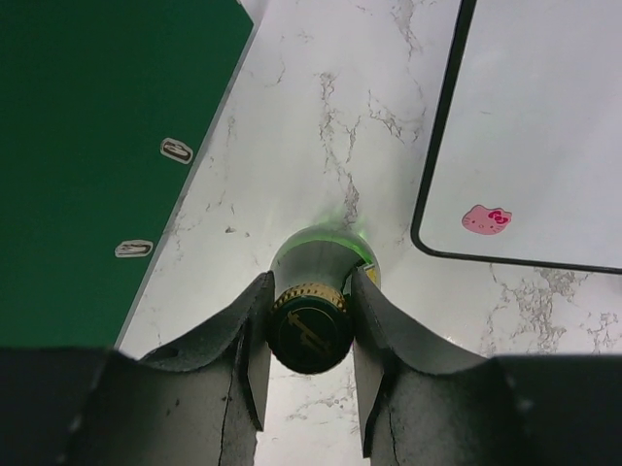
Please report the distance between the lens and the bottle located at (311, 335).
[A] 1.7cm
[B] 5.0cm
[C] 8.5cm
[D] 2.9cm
C
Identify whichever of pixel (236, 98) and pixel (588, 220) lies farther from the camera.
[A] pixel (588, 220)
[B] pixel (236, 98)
B
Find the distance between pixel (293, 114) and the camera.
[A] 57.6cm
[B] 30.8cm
B
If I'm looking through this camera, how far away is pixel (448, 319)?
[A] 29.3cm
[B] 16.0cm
A
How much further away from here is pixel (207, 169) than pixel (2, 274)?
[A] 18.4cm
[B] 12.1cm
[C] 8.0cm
B
